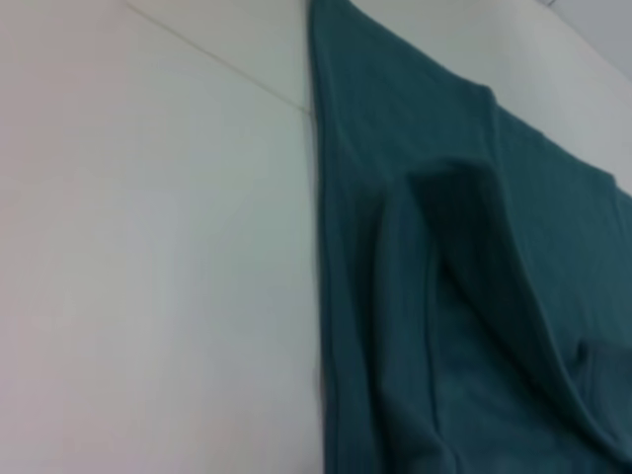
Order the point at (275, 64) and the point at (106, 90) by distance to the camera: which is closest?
It looks like the point at (106, 90) is nearer.
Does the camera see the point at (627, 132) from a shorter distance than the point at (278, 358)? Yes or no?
no
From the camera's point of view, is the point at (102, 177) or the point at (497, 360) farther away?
That's the point at (497, 360).
